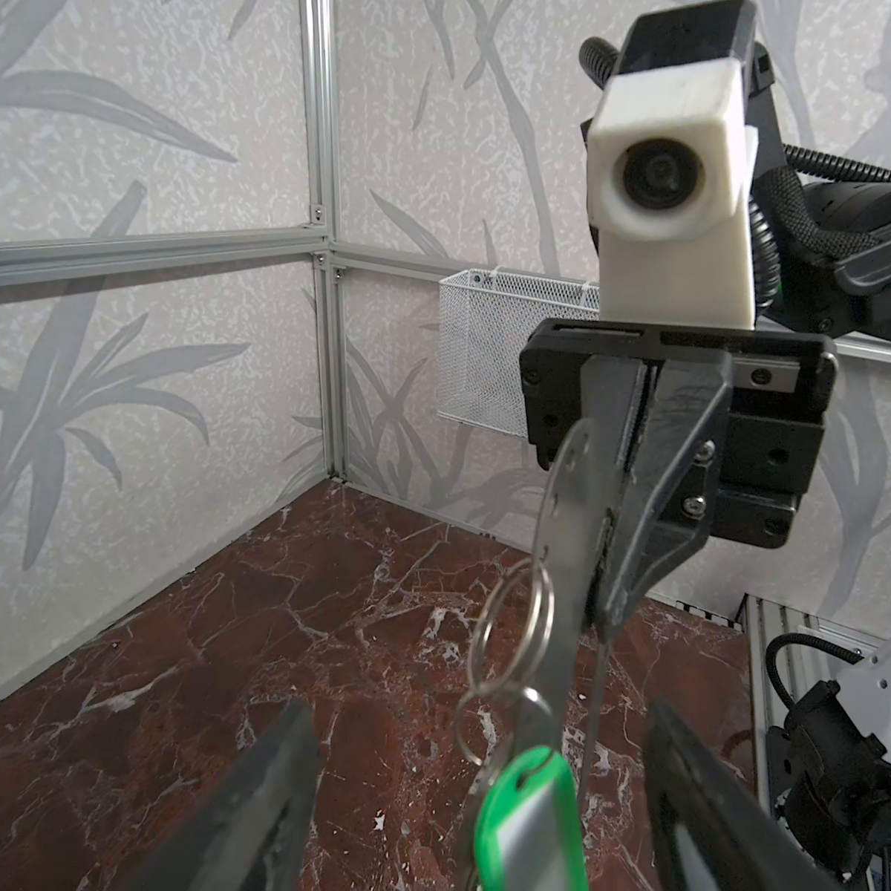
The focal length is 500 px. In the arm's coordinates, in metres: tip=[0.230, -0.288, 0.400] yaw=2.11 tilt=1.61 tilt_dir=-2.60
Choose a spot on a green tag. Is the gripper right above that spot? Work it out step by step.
Green tag: pixel (521, 817)
Where the gripper would land: (474, 733)
Error right in the picture ~ 0.008 m
Error up in the picture ~ -0.012 m
Picture right, in the arm's axes = (cos(yaw), sin(yaw)) = (cos(2.11), sin(2.11)) = (-0.513, 0.858)
Picture up, in the arm's axes = (-sin(yaw), cos(yaw)) = (-0.858, -0.513)
Move = error right * picture right + error up * picture up = 0.008 * (-0.513, 0.858) + (-0.012) * (-0.858, -0.513) = (0.006, 0.013) m
New position = tip + move = (0.230, -0.288) + (0.006, 0.013) = (0.236, -0.275) m
Length of the move = sqrt(0.006**2 + 0.013**2) = 0.014 m
Lined up (within 0.02 m)? 0.014 < 0.02, so yes
